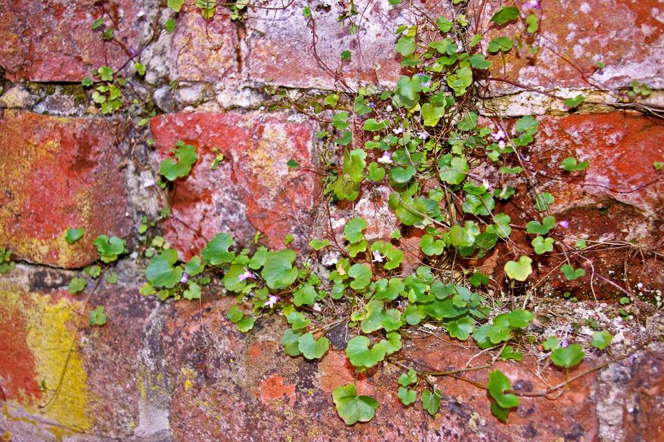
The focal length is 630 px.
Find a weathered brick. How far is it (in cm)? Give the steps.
Location: (239, 177)
Edge pixels: (156, 161), (319, 180)
Size in pixels = √((319 − 156)² + (180 − 161)²) = 164 px
True size ≈ 11.6 cm
Depth = focal length × true size ÷ size in pixels = 630 × 11.6 ÷ 164 = 44.6 cm
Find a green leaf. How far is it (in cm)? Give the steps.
Location: (354, 405)
Edge pixels: (332, 391), (373, 416)
Size in pixels = √((373 − 332)² + (416 − 391)²) = 48 px
True size ≈ 3.0 cm
Depth = focal length × true size ÷ size in pixels = 630 × 3.0 ÷ 48 = 39.4 cm
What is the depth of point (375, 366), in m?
0.406
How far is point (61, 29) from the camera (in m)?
0.473
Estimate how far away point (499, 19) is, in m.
0.407
